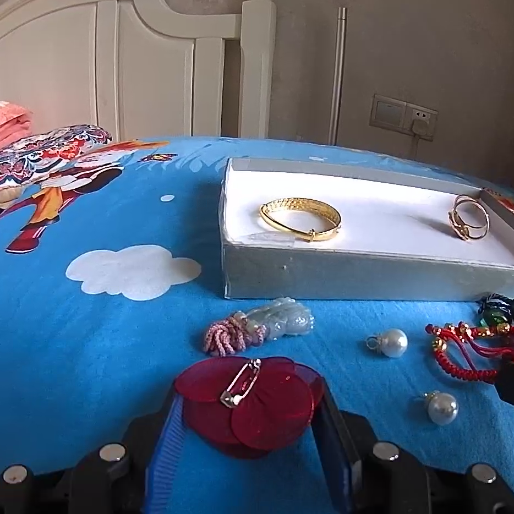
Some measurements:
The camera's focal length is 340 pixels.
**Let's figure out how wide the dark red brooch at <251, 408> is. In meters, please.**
0.04 meters

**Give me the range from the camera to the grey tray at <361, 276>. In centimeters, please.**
17 centimeters

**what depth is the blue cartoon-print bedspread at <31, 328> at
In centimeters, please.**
16 centimeters

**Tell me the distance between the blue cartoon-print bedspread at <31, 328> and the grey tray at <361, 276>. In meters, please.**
0.18 meters

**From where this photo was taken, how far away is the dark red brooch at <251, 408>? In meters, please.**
0.10 meters

